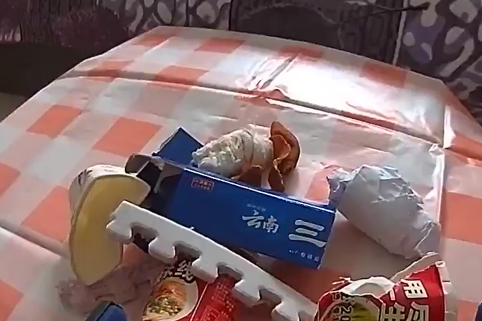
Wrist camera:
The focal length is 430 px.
Input: Horizontally in the photo, is the path from the white tissue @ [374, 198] to the white notched foam strip to the right or to the left?
Output: left
Input: is a 0.02 metres opening between the fingers wide enough for the white tissue?
Output: No
